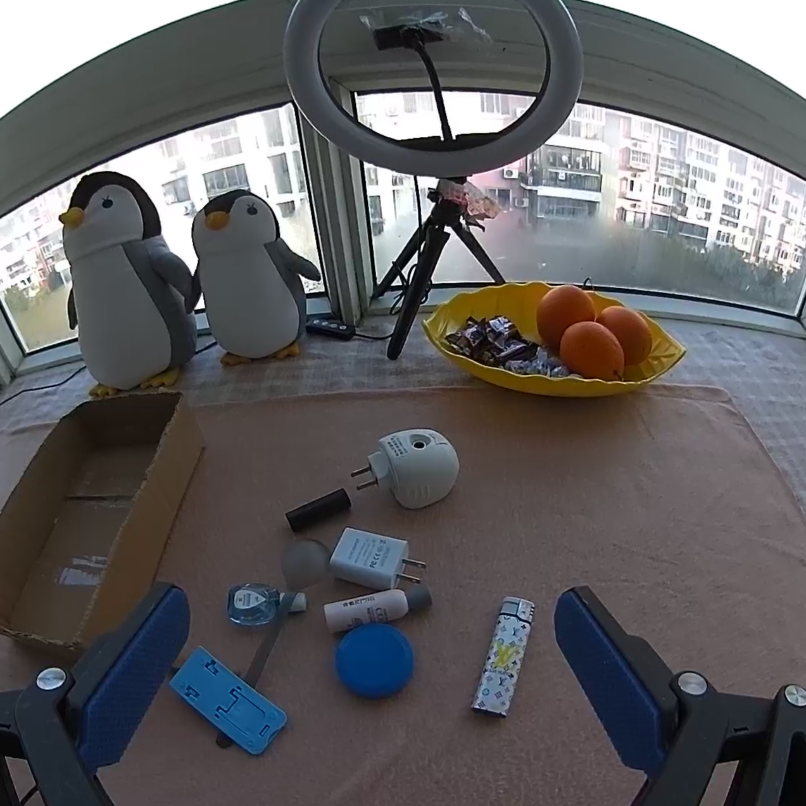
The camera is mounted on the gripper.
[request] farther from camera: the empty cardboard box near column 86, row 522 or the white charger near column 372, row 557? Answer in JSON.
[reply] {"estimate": "empty cardboard box"}
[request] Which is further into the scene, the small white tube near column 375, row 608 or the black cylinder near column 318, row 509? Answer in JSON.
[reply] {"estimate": "black cylinder"}
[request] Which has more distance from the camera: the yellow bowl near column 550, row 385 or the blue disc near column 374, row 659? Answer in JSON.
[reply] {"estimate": "yellow bowl"}
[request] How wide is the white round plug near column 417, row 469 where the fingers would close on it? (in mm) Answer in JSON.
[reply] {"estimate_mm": 68}
